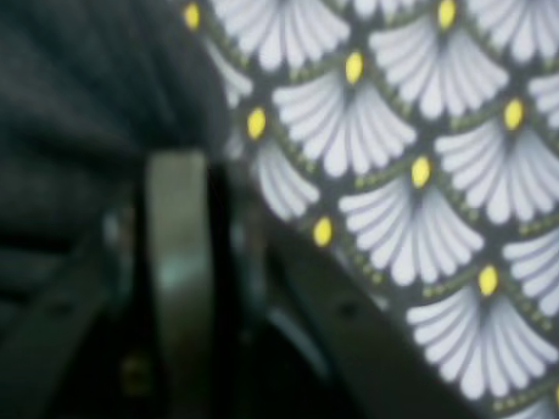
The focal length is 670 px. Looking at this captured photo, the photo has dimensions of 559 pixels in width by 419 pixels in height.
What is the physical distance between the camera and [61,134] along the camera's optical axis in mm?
129

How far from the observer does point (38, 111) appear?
0.420 ft

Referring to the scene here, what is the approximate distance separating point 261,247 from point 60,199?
0.167ft

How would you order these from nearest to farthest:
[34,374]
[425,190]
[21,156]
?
1. [34,374]
2. [21,156]
3. [425,190]

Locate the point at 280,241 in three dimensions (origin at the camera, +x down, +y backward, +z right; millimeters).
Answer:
(5, -103, 0)

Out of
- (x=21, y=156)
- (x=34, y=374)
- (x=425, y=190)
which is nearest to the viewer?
(x=34, y=374)

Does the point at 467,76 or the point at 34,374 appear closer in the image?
the point at 34,374

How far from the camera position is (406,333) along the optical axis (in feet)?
0.48

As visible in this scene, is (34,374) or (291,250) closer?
(34,374)

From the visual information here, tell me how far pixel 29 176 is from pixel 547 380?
118 mm

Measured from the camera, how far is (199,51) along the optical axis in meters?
0.14

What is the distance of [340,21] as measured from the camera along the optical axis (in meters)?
0.16

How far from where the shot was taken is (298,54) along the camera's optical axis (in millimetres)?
158

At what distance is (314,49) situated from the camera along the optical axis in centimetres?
15.9

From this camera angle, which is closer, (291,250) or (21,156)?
(291,250)

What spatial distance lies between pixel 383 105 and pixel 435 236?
3.2cm

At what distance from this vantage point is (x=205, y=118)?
13.7 centimetres

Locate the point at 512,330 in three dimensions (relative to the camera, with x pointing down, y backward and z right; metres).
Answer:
(0.027, -0.152, 0.050)

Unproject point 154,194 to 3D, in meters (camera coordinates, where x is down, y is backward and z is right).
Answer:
(-0.002, -0.103, -0.020)

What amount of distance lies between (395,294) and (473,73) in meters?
0.06

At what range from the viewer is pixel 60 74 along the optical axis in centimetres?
13.1

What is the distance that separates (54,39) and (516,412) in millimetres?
124
